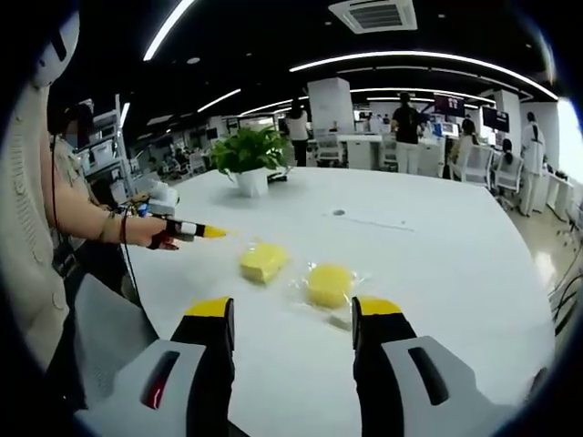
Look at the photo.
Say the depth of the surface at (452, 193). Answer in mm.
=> 634 millimeters.
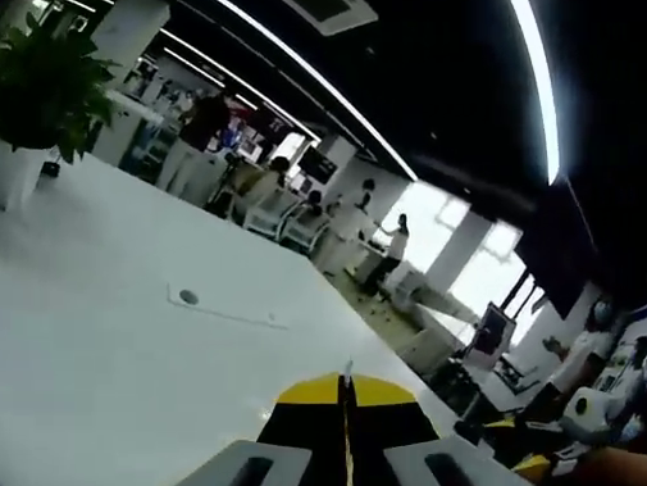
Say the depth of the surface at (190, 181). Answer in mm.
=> 2672 millimeters.
